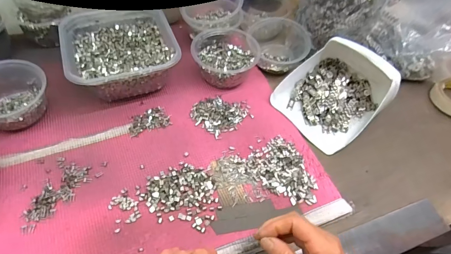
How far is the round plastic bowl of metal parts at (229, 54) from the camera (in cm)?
52.9
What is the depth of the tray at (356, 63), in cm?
49.8
